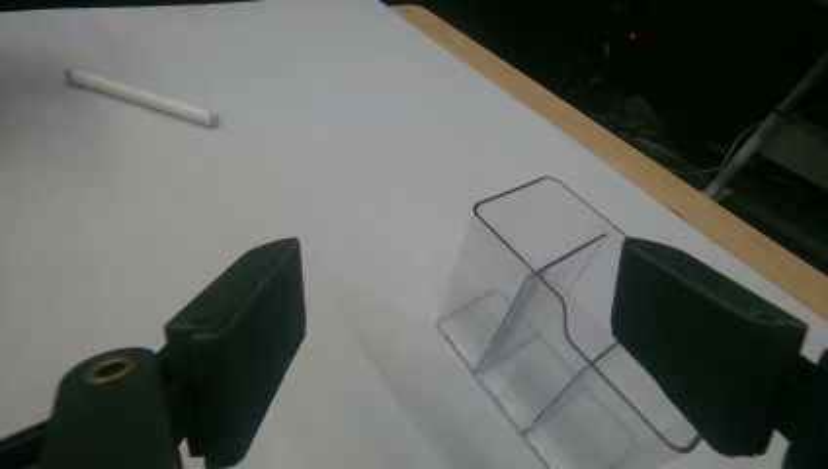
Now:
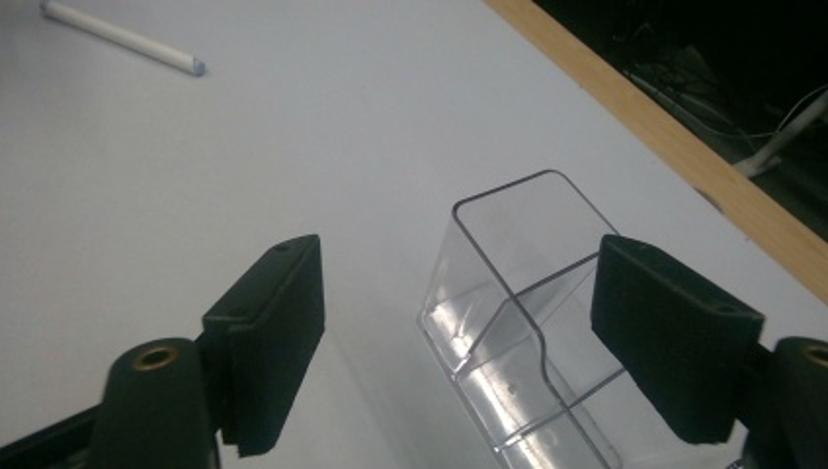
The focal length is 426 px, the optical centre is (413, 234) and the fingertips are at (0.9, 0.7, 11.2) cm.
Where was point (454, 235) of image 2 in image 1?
[475, 229]
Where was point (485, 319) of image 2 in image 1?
[501, 314]
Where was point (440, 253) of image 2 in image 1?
[461, 250]
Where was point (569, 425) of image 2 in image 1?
[595, 378]
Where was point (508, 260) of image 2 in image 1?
[526, 246]
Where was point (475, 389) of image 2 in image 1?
[498, 382]
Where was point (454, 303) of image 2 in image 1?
[470, 309]
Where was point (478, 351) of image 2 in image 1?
[497, 345]
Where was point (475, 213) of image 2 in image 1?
[492, 211]
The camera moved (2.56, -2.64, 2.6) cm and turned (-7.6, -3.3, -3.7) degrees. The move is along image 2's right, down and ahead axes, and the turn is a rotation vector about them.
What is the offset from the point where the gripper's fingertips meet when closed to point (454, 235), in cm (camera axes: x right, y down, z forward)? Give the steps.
Match in image 1: (475, 229)
Lens distortion: small
Without the rotation = (475, 229) rotated by (7.6, 3.3, 3.7) degrees = (503, 177)
Parallax in y = 177 - 235 = -58 px
Pixels from centre = 177 - 234 = -57 px
Depth = (focal length × move down - pixels from centre × move ahead) / parallax = (426 × (-2.64) - (-57) × 2.6) / (-58) = (-1124.64 - (-148.2)) / (-58) = -976.44 / (-58) = 16.8 cm
Right of the camera = (x - centre x) × depth / focal length = (454 - 413) × 16.8 / 426 = 1.6 cm
Down from the camera = (y - centre y) × depth / focal length = (235 - 234) × 16.8 / 426 = 0.0 cm
Offset = (right, down, depth) - fingertips = (1.6, 0.0, 16.8) - (0.9, 0.7, 11.2) = (0.7, -0.7, 5.6) cm
Between the fingers? no
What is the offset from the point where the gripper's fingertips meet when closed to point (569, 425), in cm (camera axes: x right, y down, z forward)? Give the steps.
Match in image 1: (595, 378)
Lens distortion: small
Without the rotation = (595, 378) rotated by (7.6, 3.3, 3.7) degrees = (609, 332)
Parallax in y = 332 - 425 = -93 px
Pixels from centre = 332 - 234 = 98 px
Depth = (focal length × move down - pixels from centre × move ahead) / parallax = (426 × (-2.64) - 98 × 2.6) / (-93) = (-1124.64 - 254.8) / (-93) = -1379.44 / (-93) = 14.8 cm
Right of the camera = (x - centre x) × depth / focal length = (569 - 413) × 14.8 / 426 = 5.4 cm
Down from the camera = (y - centre y) × depth / focal length = (425 - 234) × 14.8 / 426 = 6.6 cm
Offset = (right, down, depth) - fingertips = (5.4, 6.6, 14.8) - (0.9, 0.7, 11.2) = (4.5, 5.9, 3.6) cm
Between the fingers? no
